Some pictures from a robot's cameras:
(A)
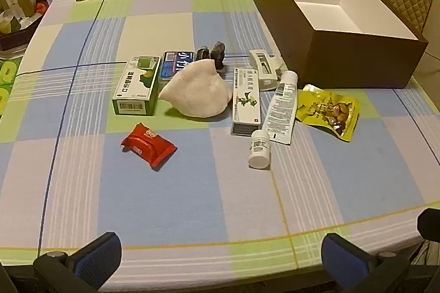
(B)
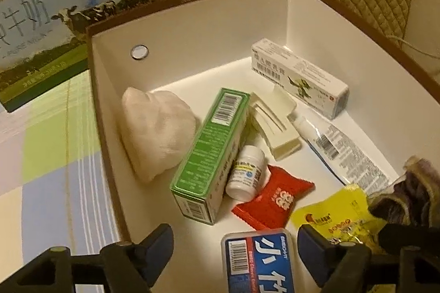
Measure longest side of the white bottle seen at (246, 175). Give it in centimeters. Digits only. 5.2
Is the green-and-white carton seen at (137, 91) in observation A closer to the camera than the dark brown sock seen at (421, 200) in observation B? no
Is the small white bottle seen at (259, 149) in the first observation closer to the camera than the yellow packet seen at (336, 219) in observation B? no
